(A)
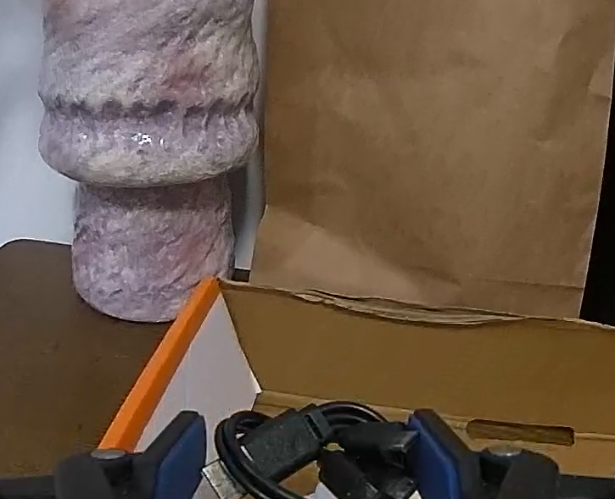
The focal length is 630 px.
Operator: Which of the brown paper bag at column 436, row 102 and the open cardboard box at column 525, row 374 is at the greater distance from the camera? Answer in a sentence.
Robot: Of the brown paper bag at column 436, row 102 and the open cardboard box at column 525, row 374, the camera is farther from the brown paper bag.
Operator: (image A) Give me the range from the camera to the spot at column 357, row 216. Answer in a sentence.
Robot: Seen from the camera, the spot at column 357, row 216 lies at a depth of 14.9 in.
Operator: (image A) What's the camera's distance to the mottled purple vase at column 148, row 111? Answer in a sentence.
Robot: The camera's distance to the mottled purple vase at column 148, row 111 comes out to 12.5 in.
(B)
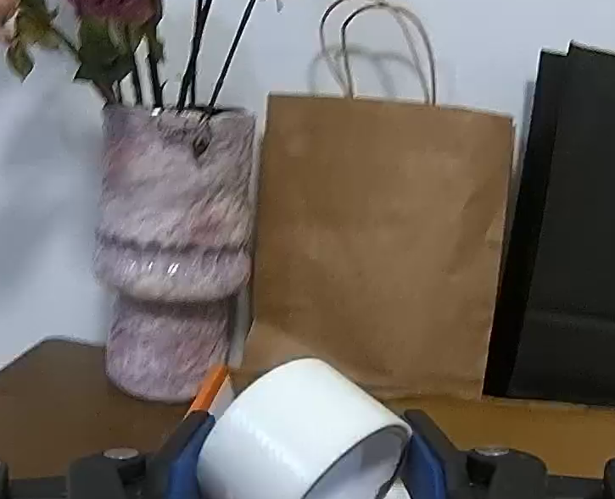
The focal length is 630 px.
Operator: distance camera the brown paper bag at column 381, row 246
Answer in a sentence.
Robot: From the viewpoint of this photo, the brown paper bag at column 381, row 246 is 19.9 in away.
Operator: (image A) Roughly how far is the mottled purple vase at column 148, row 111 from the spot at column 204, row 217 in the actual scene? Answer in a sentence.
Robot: The Euclidean distance from the mottled purple vase at column 148, row 111 to the spot at column 204, row 217 measures 3.3 in.
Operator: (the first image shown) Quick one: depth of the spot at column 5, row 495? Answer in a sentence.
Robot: The spot at column 5, row 495 appears at a camera distance of 3.5 in.
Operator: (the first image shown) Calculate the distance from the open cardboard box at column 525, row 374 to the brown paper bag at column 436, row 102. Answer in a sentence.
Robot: The direct distance between the open cardboard box at column 525, row 374 and the brown paper bag at column 436, row 102 works out to 6.1 in.
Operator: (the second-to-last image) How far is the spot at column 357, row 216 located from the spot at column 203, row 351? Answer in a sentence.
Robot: The spot at column 357, row 216 and the spot at column 203, row 351 sit about 5.9 in from each other.
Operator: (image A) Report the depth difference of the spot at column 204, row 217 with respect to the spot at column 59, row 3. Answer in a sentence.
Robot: From the viewpoint, the spot at column 204, row 217 is farther than the spot at column 59, row 3 by approximately 3.1 in.
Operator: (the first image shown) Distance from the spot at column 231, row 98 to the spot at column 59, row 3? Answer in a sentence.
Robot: The spot at column 59, row 3 and the spot at column 231, row 98 sit about 4.3 in from each other.
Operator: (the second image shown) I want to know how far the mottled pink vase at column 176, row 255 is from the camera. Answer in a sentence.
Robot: In camera coordinates, the mottled pink vase at column 176, row 255 has a depth of 18.7 in.
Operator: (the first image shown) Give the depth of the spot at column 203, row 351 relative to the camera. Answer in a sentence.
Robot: Looking through the camera, the spot at column 203, row 351 is about 10.4 in away.
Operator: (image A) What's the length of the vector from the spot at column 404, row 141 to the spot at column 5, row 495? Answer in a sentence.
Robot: Going straight from the spot at column 404, row 141 to the spot at column 5, row 495 covers 11.8 in.
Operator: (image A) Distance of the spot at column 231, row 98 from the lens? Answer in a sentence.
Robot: By my estimate, the spot at column 231, row 98 is 13.4 in from the camera.
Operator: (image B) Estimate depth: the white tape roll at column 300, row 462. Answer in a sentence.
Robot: The range from the camera to the white tape roll at column 300, row 462 is 4.6 in.
